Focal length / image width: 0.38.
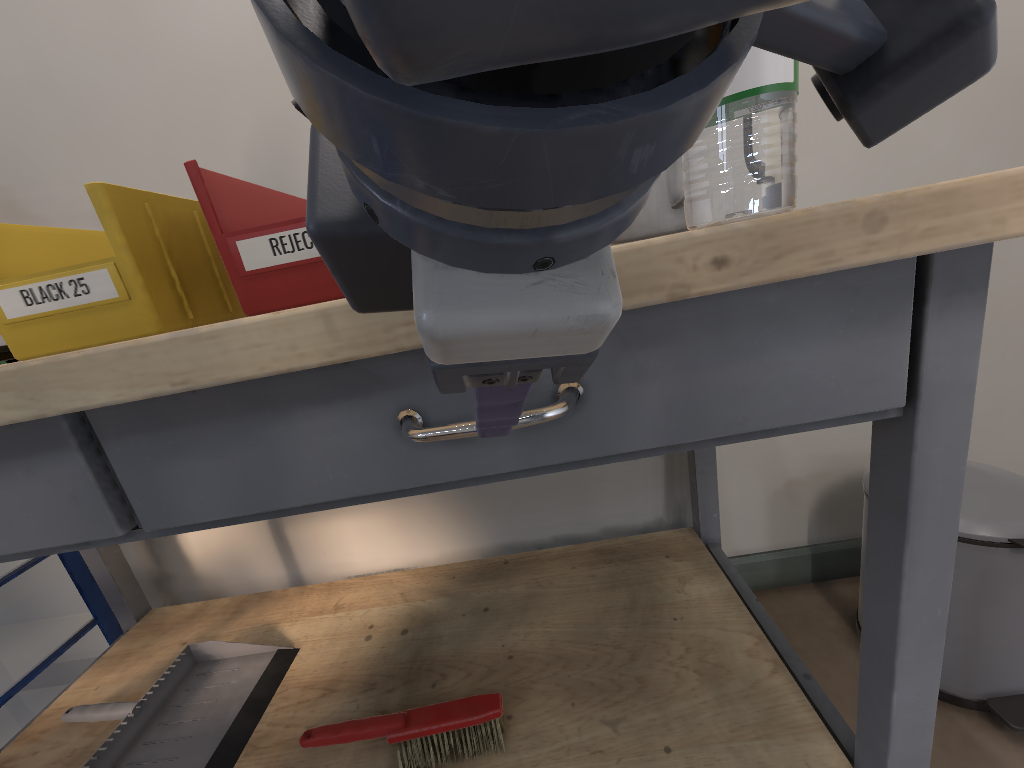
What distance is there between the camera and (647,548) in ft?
2.967

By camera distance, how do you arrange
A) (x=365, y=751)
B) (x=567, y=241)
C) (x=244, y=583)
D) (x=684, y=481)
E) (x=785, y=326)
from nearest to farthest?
(x=567, y=241), (x=785, y=326), (x=365, y=751), (x=684, y=481), (x=244, y=583)

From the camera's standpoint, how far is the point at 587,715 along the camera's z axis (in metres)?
0.603

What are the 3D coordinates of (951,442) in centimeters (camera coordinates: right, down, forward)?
(35.1, 4.7, 33.4)

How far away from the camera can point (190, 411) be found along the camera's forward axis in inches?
13.04

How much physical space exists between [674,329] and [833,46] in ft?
0.801

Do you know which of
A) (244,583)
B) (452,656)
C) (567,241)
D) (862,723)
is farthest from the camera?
(244,583)

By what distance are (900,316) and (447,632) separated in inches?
32.20

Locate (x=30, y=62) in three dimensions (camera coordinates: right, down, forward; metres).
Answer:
(-0.871, -0.582, 0.756)

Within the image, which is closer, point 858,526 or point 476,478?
point 476,478

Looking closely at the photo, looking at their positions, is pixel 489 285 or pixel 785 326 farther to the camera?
pixel 785 326

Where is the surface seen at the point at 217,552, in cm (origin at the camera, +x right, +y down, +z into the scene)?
(-73.5, 42.1, 104.4)

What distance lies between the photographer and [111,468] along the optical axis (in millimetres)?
362

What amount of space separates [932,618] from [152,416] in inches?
27.49

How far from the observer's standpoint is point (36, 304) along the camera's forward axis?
0.360m

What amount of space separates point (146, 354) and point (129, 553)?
116.1 centimetres

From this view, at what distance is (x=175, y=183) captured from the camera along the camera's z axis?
31.87 inches

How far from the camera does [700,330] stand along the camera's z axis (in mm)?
309

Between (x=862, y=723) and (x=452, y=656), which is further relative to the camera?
(x=452, y=656)

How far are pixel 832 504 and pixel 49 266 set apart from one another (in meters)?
1.408

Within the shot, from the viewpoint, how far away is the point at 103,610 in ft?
3.512

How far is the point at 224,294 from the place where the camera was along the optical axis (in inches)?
17.78

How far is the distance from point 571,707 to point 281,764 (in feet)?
1.432
